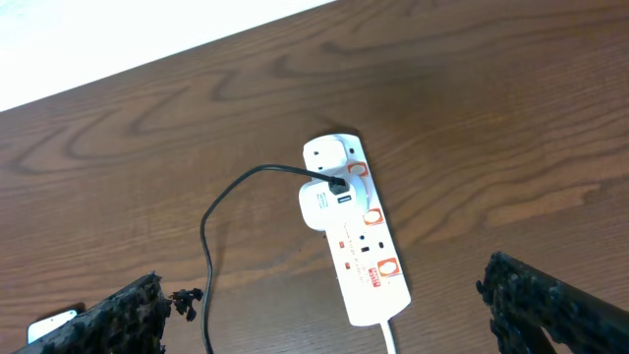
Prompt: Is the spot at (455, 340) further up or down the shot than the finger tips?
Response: Down

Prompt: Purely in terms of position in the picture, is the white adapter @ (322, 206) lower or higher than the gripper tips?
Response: Higher

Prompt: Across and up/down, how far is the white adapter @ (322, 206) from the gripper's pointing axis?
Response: 1.0cm to the right, 9.0cm down

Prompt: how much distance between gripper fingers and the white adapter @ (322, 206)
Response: About 22.7cm

